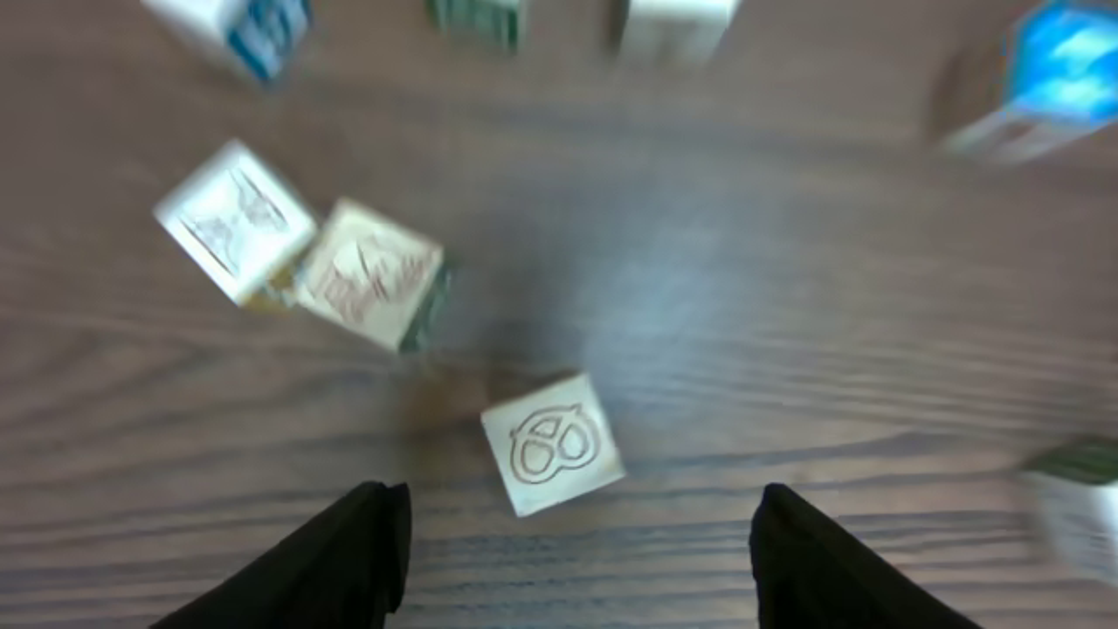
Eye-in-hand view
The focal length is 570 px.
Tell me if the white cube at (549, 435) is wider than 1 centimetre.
yes
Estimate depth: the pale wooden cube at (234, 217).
Looks like 14.7 centimetres.
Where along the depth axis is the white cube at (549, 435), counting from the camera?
It's about 14.6 centimetres away.
